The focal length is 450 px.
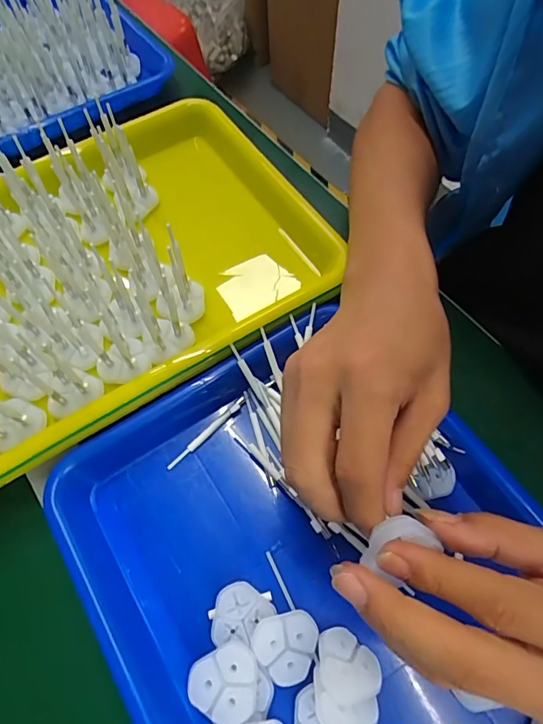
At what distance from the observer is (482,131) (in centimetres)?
26.9

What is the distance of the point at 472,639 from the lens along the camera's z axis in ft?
0.509

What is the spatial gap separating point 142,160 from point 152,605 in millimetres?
373

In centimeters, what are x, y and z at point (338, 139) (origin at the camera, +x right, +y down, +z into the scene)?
(21.1, -70.6, 141.3)

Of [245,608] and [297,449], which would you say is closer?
[297,449]

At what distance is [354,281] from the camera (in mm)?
253

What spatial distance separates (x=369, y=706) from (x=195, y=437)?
0.183m

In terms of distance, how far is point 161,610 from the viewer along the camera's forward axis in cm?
26.9

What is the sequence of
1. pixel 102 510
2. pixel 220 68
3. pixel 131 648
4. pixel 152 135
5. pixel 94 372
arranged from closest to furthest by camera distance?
1. pixel 131 648
2. pixel 102 510
3. pixel 94 372
4. pixel 152 135
5. pixel 220 68

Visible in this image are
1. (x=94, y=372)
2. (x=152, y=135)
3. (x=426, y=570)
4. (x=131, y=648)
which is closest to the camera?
(x=426, y=570)

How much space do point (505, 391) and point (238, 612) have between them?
0.239 metres

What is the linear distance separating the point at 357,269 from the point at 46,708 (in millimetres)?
703

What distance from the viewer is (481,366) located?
1.109ft

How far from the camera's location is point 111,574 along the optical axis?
0.276m

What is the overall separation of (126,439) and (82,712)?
53.3cm

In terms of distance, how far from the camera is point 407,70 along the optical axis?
310 millimetres

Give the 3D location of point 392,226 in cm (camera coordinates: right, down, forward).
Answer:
(7.2, -8.0, 26.5)

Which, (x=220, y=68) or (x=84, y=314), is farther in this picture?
(x=220, y=68)

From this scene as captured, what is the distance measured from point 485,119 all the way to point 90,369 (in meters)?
0.304

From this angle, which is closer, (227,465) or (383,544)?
(383,544)

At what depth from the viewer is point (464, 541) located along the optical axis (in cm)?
18.9

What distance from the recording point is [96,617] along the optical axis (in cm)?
26.2

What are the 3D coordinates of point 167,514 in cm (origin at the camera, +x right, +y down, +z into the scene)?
(-6.9, 10.1, 29.4)
